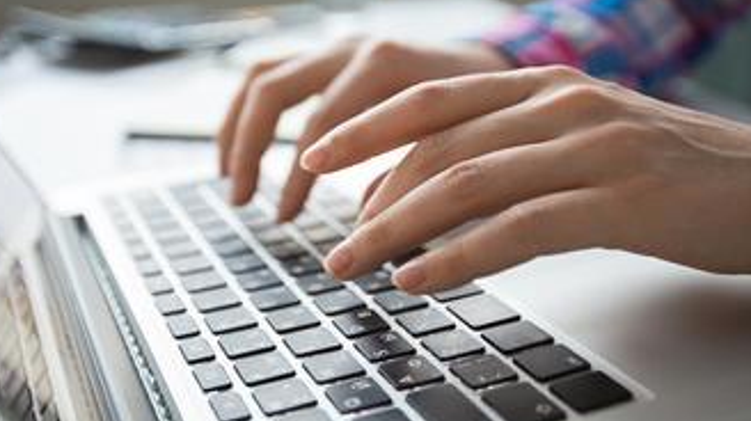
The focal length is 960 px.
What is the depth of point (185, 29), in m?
1.038
